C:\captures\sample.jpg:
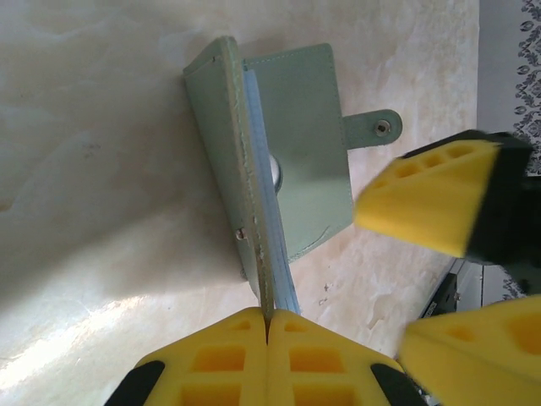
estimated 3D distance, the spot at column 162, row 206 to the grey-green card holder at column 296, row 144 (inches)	2.9
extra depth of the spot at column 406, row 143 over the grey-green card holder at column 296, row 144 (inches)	5.4
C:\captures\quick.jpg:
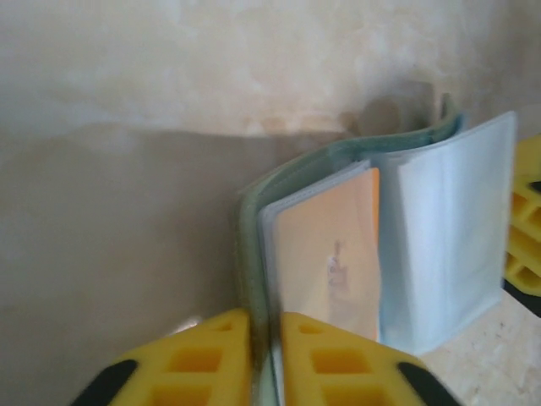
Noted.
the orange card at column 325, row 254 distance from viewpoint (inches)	4.0
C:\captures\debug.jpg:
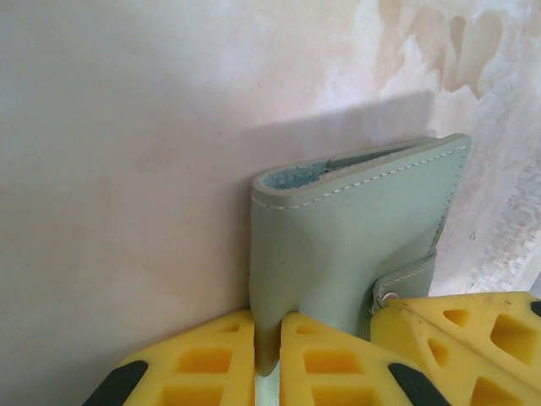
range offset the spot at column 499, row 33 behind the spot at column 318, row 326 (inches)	1.4
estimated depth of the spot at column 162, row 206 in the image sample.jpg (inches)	5.2
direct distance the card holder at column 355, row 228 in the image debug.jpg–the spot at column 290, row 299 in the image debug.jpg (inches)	0.9
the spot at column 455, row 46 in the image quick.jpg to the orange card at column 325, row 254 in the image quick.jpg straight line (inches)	5.7
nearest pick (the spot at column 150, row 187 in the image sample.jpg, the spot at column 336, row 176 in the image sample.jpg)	spot at column 150, row 187 in the image sample.jpg
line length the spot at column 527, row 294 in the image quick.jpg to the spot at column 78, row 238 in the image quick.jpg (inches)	7.2
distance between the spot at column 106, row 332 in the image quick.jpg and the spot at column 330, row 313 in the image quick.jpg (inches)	2.5
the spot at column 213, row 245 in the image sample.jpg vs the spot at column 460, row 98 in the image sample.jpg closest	spot at column 213, row 245 in the image sample.jpg
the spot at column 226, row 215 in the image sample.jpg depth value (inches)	6.1
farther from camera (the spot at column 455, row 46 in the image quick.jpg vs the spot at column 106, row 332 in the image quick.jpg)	spot at column 455, row 46 in the image quick.jpg
